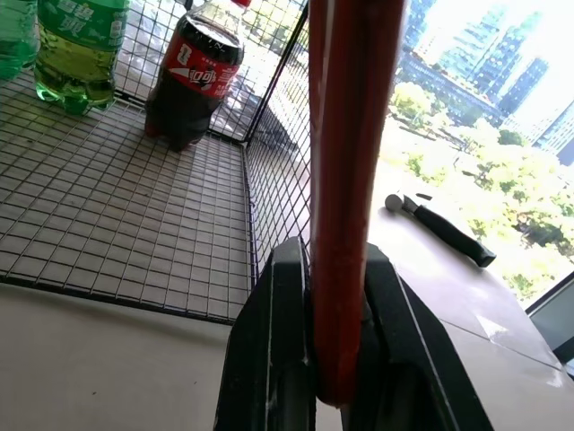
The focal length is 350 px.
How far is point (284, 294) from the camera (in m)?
0.068
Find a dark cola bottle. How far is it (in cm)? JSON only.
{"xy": [204, 56], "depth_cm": 27.5}
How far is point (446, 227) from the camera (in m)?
0.519
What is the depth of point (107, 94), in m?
0.293
